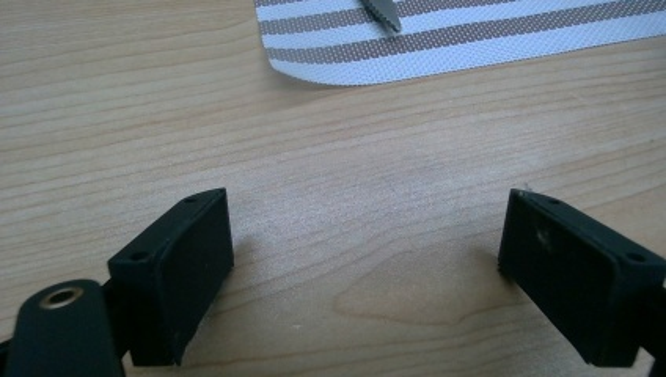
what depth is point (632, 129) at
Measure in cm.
Roughly 12.6 centimetres.
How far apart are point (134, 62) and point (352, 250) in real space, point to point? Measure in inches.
Roughly 4.8 inches.
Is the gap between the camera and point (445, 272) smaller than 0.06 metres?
No.
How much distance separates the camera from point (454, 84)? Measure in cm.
Roughly 13.7 centimetres.
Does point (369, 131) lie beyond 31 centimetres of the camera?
No.
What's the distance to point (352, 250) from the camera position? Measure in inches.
Roughly 4.1 inches.
